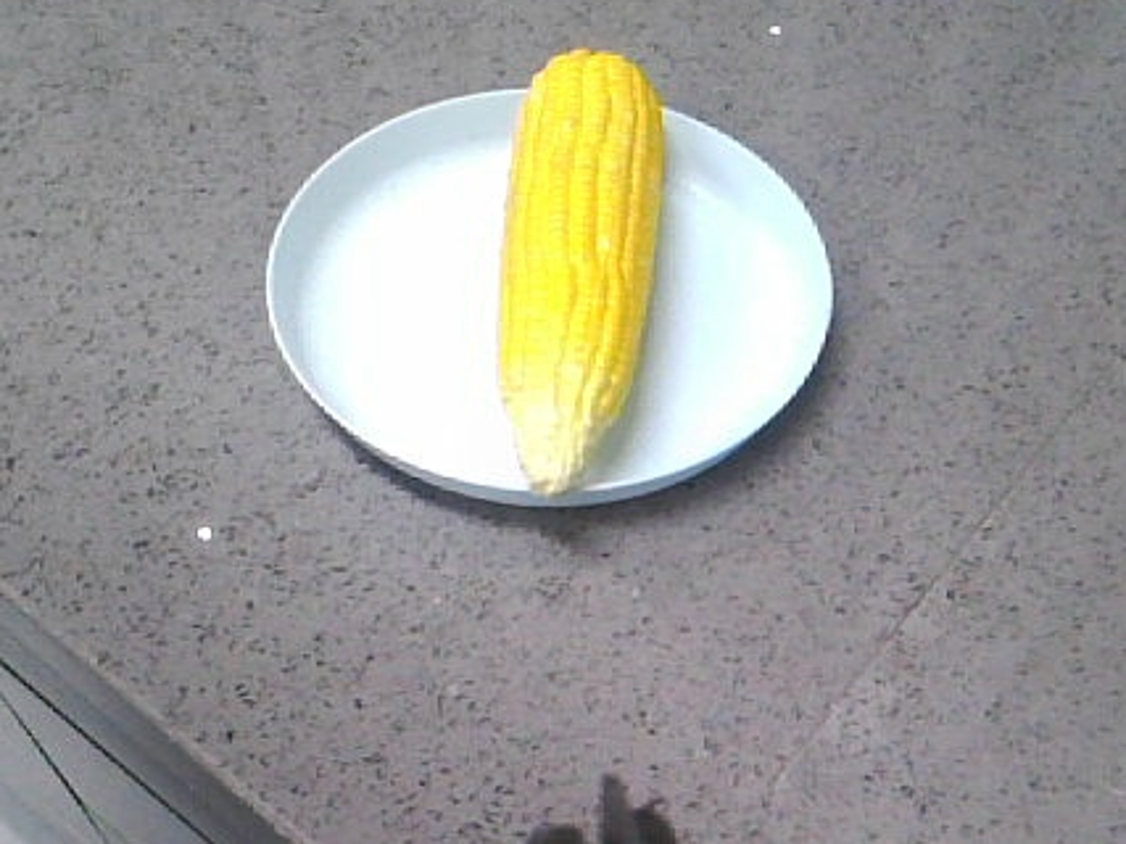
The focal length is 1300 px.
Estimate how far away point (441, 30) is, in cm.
52.6
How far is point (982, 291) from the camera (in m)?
0.455
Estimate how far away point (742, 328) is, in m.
0.435
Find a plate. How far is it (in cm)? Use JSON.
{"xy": [388, 241], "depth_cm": 45.3}
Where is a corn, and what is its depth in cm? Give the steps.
Pixel: (586, 159)
Endpoints: (503, 266), (650, 281)
Apparent span = sqrt((650 - 503)^2 + (281 - 266)^2) = 148 px
Physical span ≈ 4.6 cm
Depth = focal length * physical span / apparent span = 1300 * 4.6 / 148 = 40.4 cm
